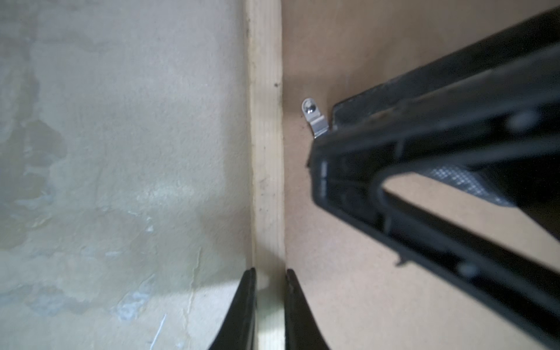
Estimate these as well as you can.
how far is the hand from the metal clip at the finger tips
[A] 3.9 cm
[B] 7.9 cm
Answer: [B]
